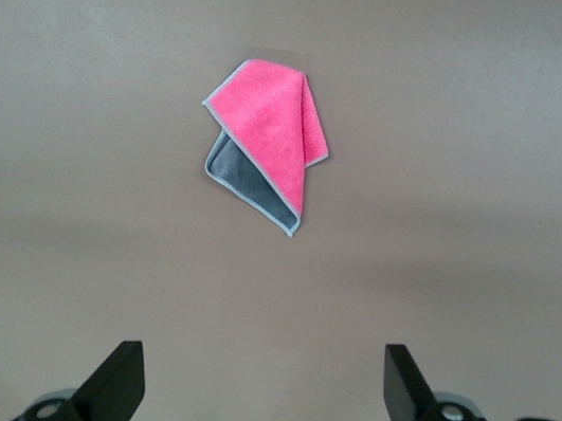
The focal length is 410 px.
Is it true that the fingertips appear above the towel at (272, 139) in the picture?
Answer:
no
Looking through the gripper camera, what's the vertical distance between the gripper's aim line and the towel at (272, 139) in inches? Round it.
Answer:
4 up
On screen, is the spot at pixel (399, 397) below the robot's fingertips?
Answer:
yes
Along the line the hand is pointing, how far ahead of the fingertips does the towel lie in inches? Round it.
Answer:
15
